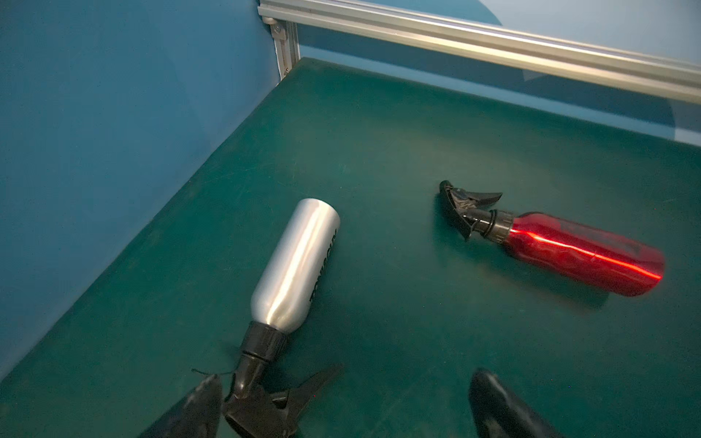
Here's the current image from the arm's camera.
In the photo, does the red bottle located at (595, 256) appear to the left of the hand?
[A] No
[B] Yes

A

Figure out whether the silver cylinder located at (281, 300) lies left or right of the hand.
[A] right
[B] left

B

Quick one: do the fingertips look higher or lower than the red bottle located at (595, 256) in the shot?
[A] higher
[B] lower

B

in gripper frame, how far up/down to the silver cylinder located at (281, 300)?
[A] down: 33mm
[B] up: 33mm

A

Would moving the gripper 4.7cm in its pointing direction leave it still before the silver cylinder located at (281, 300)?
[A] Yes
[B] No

A

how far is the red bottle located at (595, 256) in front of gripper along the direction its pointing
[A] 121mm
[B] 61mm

A

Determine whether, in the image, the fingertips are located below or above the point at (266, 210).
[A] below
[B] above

A

